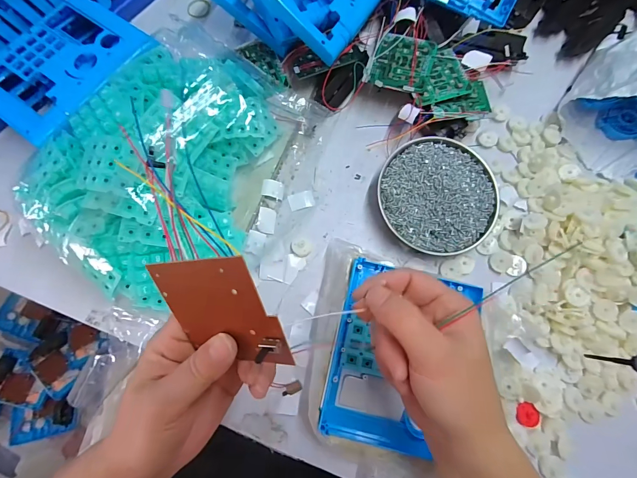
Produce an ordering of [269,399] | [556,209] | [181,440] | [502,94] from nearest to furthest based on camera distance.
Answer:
[181,440], [269,399], [556,209], [502,94]

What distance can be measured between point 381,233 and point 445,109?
161 mm

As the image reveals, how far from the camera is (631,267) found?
352 millimetres

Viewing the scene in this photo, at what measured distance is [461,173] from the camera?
0.377 meters

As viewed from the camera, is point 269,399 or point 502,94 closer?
point 269,399

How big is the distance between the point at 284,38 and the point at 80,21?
0.812 feet

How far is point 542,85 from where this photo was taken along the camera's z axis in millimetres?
443

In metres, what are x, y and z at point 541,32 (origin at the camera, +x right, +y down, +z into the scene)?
(0.310, -0.287, 0.458)

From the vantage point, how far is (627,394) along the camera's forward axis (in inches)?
13.68

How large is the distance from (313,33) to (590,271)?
39.7 centimetres

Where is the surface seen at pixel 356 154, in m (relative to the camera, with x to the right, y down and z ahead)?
(0.046, -0.105, 0.408)

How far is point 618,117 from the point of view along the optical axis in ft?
1.354

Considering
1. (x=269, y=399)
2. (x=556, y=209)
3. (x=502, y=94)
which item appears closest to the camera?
(x=269, y=399)

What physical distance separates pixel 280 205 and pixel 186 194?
10.6 cm

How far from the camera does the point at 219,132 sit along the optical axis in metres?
0.337

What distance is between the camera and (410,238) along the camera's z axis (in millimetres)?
362

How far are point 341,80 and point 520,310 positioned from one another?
33.3 cm

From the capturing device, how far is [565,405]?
34.0 centimetres

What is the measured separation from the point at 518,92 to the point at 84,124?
0.510m

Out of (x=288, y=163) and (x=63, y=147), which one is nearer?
(x=63, y=147)

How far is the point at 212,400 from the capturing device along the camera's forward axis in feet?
0.789

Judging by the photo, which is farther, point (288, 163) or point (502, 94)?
point (502, 94)

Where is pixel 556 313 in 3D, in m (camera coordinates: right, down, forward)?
(0.258, 0.081, 0.358)
